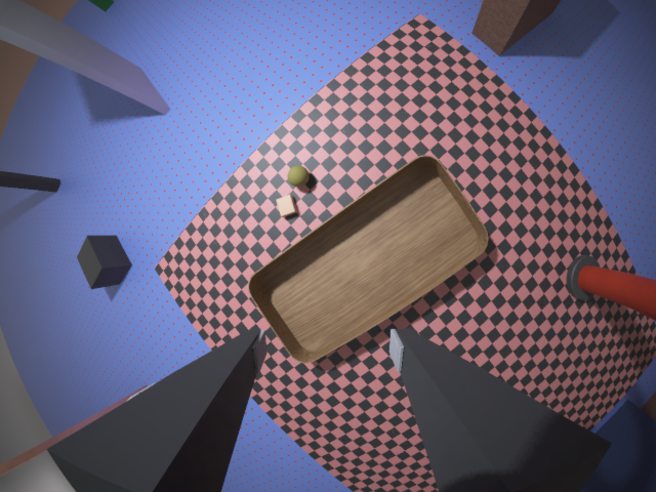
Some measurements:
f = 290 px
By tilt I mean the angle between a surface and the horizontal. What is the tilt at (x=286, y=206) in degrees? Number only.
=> 1
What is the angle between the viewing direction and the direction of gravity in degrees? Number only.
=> 11
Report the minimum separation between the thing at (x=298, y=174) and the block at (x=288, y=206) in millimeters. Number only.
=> 17
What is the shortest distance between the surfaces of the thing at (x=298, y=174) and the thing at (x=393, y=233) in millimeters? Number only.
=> 84
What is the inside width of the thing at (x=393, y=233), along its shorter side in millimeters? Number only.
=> 185
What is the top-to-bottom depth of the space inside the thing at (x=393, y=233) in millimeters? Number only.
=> 56
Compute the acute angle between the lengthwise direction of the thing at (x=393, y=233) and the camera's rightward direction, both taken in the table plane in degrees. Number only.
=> 35
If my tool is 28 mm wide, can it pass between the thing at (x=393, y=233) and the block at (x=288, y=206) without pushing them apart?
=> yes
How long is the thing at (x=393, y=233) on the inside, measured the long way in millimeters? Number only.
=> 397
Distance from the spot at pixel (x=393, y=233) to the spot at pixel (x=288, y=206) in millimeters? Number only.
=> 197
